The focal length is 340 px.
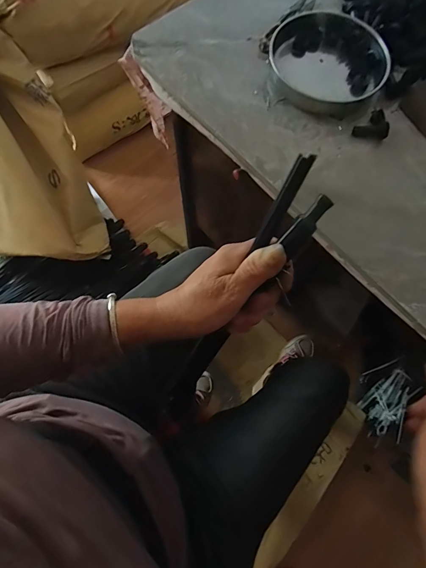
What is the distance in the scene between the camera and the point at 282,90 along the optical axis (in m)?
0.419

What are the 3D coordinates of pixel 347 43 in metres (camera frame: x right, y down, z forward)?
(0.180, -0.321, 0.451)

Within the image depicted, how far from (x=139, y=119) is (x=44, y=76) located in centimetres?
34.3

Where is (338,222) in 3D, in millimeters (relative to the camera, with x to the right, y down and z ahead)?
(135, -66, 364)

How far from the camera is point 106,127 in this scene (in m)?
1.238

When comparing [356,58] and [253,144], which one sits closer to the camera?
[253,144]

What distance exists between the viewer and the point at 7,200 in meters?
0.934

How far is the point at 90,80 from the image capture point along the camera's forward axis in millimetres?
1081

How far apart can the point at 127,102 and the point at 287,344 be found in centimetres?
100.3

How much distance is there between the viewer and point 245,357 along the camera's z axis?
105.6 centimetres

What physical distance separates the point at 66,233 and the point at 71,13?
1.988ft

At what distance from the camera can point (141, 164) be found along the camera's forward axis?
4.541 feet

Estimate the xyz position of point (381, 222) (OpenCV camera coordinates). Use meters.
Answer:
(0.186, -0.067, 0.372)

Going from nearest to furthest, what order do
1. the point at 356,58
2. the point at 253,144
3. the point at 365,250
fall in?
1. the point at 365,250
2. the point at 253,144
3. the point at 356,58

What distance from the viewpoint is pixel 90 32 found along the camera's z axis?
0.996 metres

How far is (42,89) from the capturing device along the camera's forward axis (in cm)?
95.7

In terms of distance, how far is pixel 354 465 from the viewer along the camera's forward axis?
1042mm

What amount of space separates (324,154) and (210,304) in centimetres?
24.9

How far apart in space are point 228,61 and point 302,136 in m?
0.149

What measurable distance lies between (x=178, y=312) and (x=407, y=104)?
0.372 metres

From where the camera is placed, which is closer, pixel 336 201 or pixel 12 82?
pixel 336 201

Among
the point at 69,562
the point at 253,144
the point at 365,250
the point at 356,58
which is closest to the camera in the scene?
the point at 69,562

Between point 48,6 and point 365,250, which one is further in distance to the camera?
point 48,6
